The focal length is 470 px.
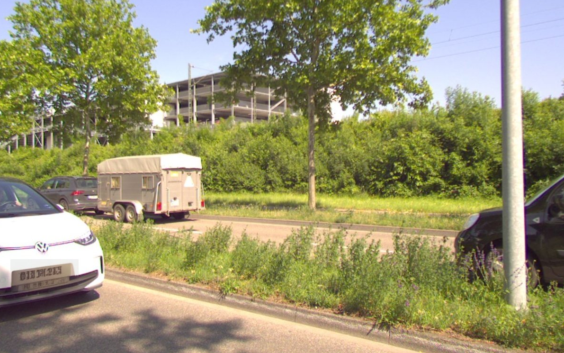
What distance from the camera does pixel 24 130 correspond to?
36.0 meters

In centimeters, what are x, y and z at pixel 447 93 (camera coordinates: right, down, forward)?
(1076, -531, 3175)

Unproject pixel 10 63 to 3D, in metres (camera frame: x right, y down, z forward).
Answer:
(-13.60, -5.47, 22.59)

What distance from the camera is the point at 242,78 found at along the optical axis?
18.3 metres

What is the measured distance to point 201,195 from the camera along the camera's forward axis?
48.3 ft

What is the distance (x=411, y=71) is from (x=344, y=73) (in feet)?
8.05

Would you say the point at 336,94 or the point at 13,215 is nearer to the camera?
the point at 13,215

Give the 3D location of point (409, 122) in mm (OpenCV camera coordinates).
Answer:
(7639, -3145, 29219)

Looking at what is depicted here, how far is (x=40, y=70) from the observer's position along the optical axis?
22043 millimetres

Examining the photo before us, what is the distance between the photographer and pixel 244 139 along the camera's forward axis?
3906cm

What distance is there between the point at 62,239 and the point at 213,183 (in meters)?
9.23

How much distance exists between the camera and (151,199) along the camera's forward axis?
15.0m

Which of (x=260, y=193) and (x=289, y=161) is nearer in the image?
(x=260, y=193)

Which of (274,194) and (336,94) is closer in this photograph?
(336,94)

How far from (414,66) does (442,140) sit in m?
12.0

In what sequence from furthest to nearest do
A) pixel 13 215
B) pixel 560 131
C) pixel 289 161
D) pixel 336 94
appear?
pixel 289 161 > pixel 560 131 > pixel 336 94 > pixel 13 215

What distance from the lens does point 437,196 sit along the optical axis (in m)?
25.1

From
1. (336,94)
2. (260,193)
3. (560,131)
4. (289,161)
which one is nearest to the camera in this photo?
(336,94)

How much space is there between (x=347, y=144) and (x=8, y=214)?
26995mm

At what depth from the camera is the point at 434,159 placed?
2599 cm

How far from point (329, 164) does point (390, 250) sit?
67.8 feet

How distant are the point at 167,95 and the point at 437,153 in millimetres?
14957

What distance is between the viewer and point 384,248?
32.8 feet
